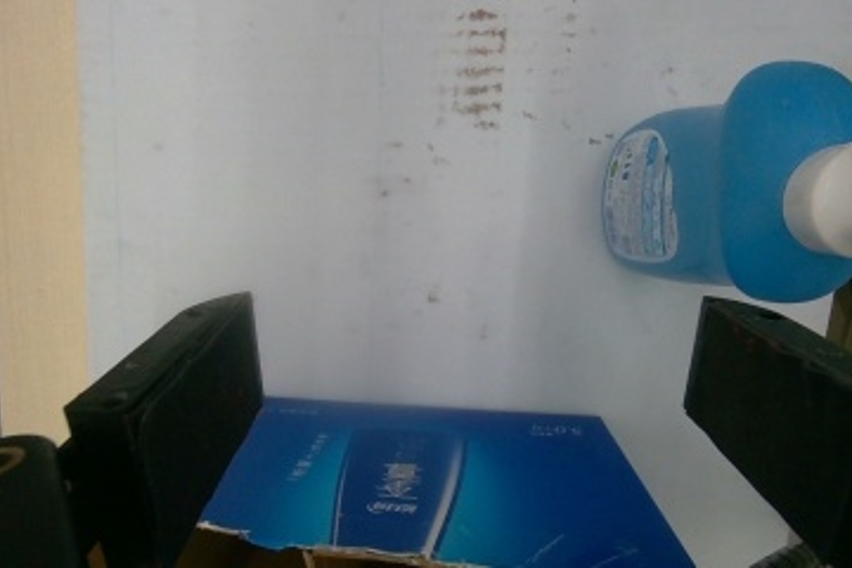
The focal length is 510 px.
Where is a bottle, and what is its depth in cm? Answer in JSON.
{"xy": [765, 195], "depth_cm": 16.2}
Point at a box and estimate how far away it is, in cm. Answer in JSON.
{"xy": [401, 486], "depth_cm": 24.9}
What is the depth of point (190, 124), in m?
0.34
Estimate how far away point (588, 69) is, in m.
0.32
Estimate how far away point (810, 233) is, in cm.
14.9
